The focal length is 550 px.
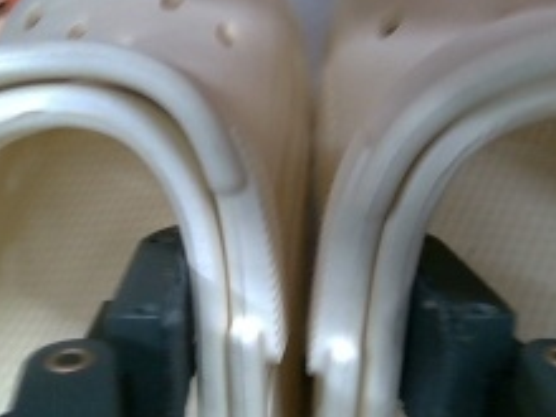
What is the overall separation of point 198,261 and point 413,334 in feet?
0.112

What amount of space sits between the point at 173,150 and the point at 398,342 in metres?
0.045

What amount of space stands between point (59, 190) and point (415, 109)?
12.3 centimetres

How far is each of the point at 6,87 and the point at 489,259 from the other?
0.367 ft

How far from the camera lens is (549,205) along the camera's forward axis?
0.143 meters

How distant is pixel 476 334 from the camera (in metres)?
0.072

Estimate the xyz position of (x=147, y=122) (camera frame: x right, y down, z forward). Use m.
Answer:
(-0.020, -0.013, 0.084)

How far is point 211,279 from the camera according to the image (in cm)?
8.4

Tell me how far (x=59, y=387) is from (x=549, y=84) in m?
0.072

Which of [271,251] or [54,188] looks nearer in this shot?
[271,251]

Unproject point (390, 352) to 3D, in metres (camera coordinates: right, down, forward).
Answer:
(0.017, 0.022, 0.083)

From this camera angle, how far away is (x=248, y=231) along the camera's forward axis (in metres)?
0.084

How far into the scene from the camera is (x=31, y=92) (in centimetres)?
8.4

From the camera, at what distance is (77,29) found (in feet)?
0.422

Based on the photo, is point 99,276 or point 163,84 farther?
point 99,276

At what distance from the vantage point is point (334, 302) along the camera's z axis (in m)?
0.081

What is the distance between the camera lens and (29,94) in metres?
0.084

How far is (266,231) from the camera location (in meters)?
0.084

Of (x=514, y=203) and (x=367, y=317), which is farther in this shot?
(x=514, y=203)

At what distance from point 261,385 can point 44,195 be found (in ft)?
0.353

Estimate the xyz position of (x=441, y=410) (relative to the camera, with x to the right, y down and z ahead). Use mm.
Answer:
(22, 28, 75)
